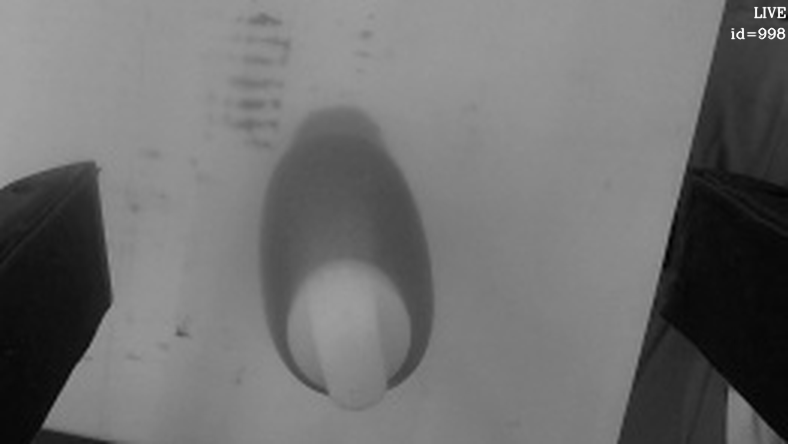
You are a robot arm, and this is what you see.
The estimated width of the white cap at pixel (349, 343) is 3 cm.
